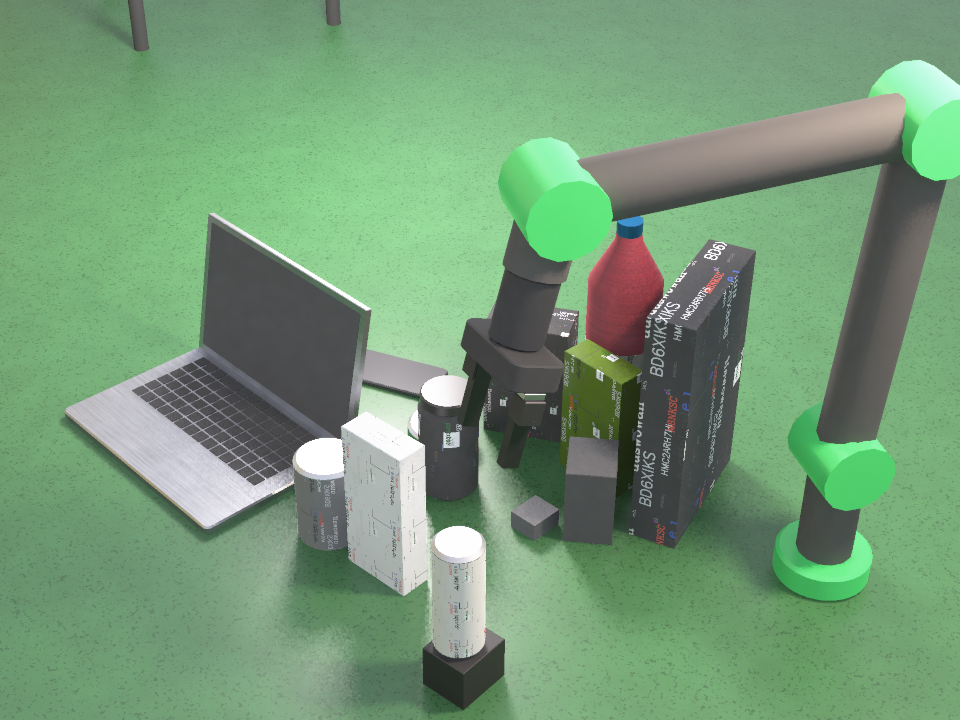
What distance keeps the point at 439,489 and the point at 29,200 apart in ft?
3.26

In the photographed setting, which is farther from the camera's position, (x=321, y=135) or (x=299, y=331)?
(x=321, y=135)

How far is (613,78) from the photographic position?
2.78m

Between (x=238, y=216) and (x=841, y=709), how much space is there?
1.25 m

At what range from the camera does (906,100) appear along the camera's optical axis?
4.451 feet

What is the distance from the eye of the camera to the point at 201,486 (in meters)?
1.78

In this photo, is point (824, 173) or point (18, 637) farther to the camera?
point (18, 637)

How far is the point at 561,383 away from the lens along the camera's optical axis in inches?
71.84

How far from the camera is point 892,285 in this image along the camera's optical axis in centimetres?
144.5

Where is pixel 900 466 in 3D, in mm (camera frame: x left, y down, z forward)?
(-512, 130, 1840)

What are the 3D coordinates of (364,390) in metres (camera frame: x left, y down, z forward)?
(0.150, 0.040, 1.965)

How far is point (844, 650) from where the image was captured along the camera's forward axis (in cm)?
158.4

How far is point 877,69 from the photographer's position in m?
2.82

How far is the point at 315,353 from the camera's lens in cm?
184.1

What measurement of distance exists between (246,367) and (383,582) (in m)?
0.42

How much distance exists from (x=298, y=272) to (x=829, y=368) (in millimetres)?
719

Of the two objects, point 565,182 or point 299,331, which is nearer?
point 565,182
